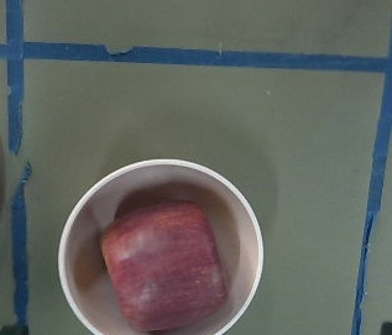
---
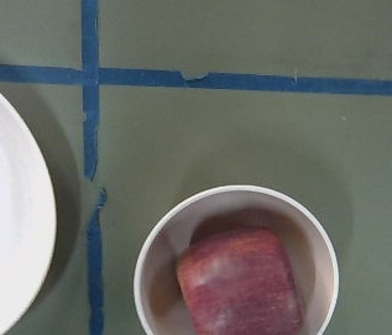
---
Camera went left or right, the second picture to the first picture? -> right
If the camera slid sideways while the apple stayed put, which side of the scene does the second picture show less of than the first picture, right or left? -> right
